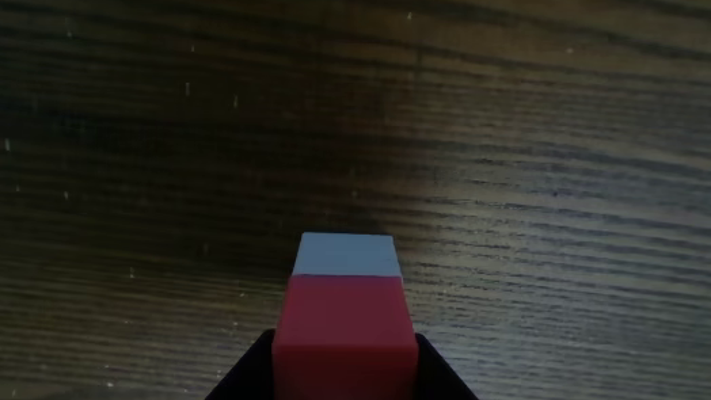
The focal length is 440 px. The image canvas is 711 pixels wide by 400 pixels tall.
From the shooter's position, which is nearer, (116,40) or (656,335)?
(116,40)

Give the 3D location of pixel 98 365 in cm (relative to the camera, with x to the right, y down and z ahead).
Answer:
(-8.3, 5.4, 13.8)

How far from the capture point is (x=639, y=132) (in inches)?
4.73

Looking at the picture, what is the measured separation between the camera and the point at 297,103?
11.6 centimetres

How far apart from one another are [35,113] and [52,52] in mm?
17

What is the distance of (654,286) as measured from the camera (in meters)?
0.134

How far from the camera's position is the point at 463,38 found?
0.113 meters

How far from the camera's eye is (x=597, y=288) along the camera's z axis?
133 mm

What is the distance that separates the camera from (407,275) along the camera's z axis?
5.16 inches

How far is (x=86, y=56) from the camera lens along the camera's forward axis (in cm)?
11.2

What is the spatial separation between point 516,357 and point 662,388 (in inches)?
1.96

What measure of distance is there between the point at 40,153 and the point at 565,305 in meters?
0.159

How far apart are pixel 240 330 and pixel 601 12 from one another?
5.24 inches

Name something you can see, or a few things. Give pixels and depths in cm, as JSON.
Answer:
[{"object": "red cube", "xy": [346, 332], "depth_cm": 8.0}]

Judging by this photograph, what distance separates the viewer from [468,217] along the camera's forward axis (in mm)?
126

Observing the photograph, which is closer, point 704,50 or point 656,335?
point 704,50

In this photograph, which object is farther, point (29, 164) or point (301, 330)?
point (29, 164)

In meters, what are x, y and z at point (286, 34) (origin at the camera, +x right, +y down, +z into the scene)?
(-0.018, -0.042, 0.111)
